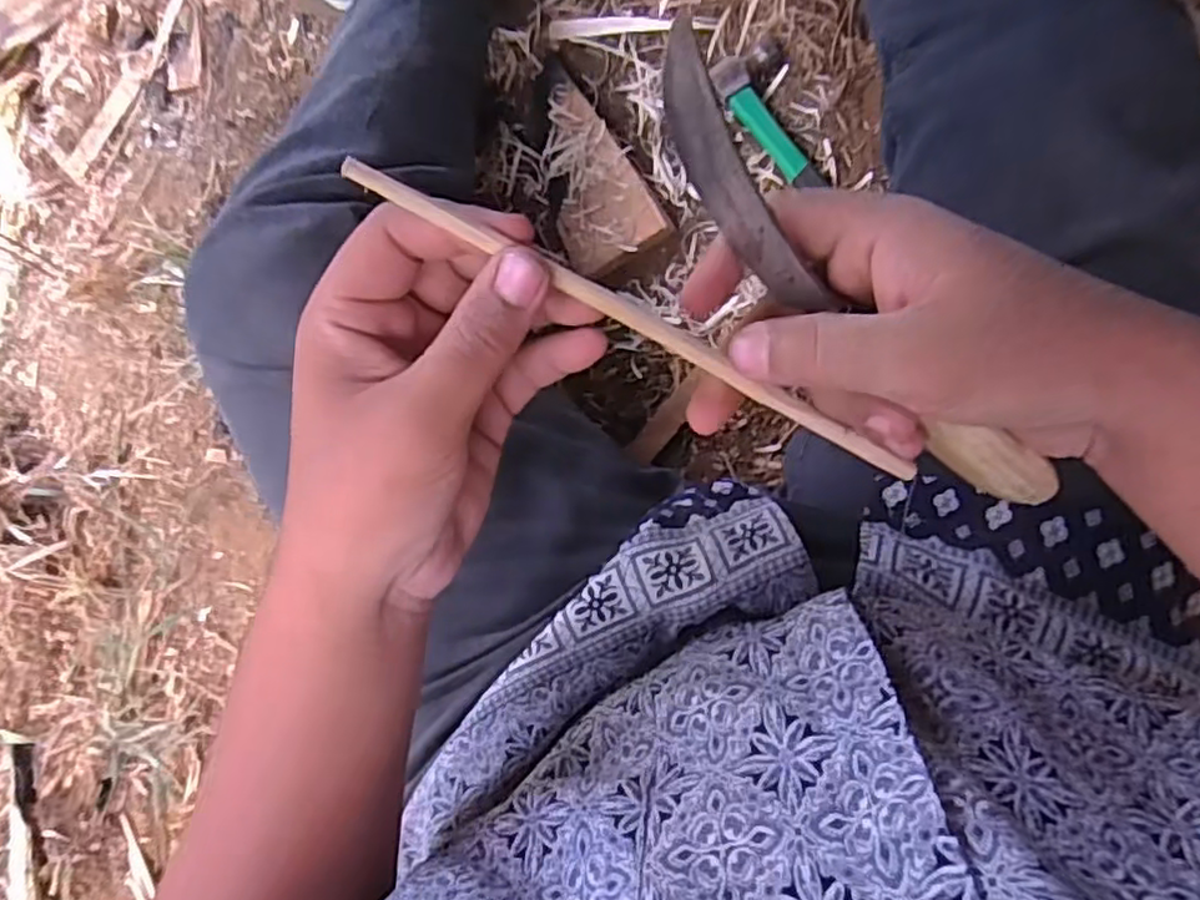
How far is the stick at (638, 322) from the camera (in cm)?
26.8
